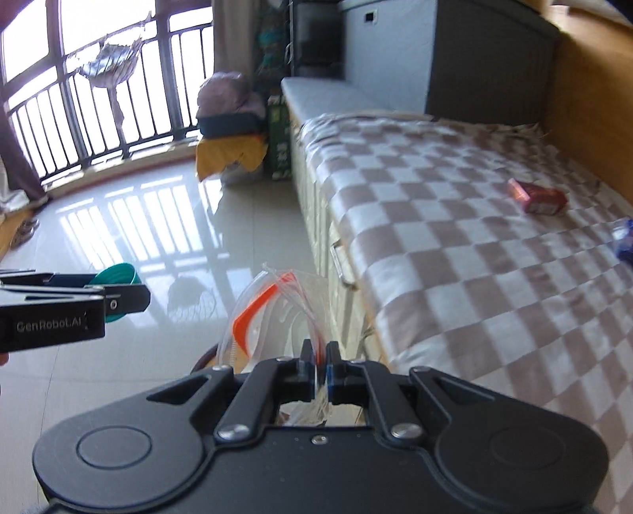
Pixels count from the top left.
If I'm looking through this camera, how far away is the spot at pixel (199,241)? Tell me briefly.
Answer:
In this image, the depth of the spot at pixel (199,241) is roughly 43.7 inches.
Find the depth of the spot at pixel (221,35). Tell me briefly.
Answer:
Looking through the camera, the spot at pixel (221,35) is about 45.5 inches away.
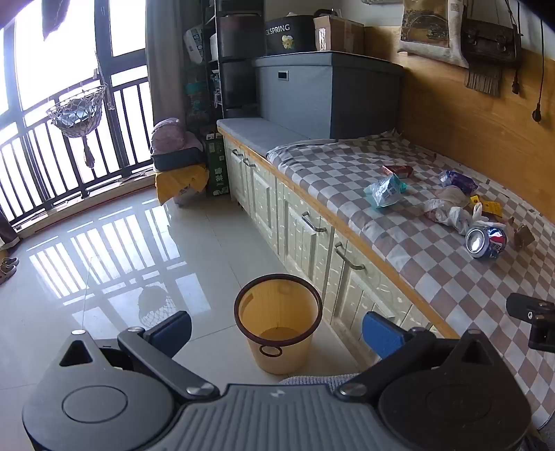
If I'm looking through this camera, how far away is the spot at pixel (253,200)? Tell me briefly.
Answer:
In this image, the depth of the spot at pixel (253,200) is roughly 47.9 inches.
Find the depth of the spot at pixel (338,245). Tell me briefly.
Answer:
Looking through the camera, the spot at pixel (338,245) is about 25.2 inches away.
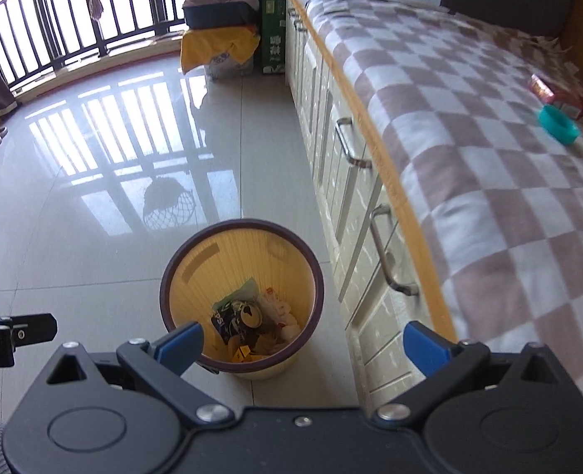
If I'm looking through this camera, how far away is the spot at pixel (257,38)? Tell me briefly.
Answer:
In this image, the depth of the spot at pixel (257,38) is roughly 43.7 inches.
Find the depth of the spot at pixel (208,275). Tell me briefly.
Answer:
Looking through the camera, the spot at pixel (208,275) is about 21.6 inches away.
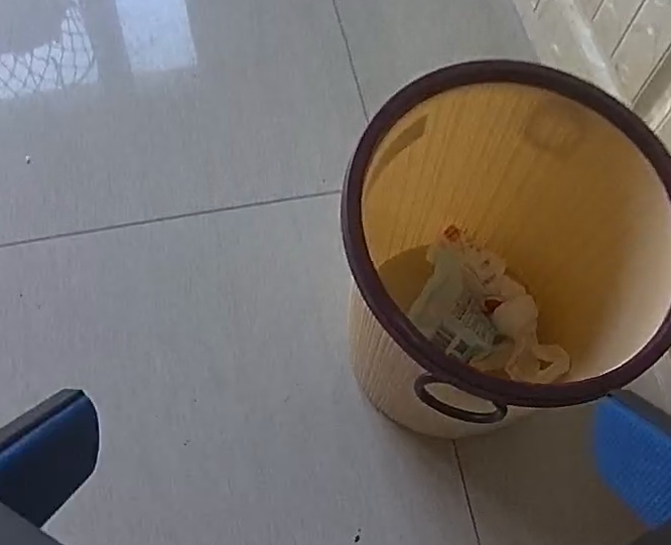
If I'm looking through this camera, how far away is the spot at pixel (98,362)? Tell me briefly.
Answer:
In this image, the depth of the spot at pixel (98,362) is roughly 26.3 inches.
Find the depth of the spot at pixel (308,244). Tell me briefly.
Answer:
Looking through the camera, the spot at pixel (308,244) is about 28.7 inches away.
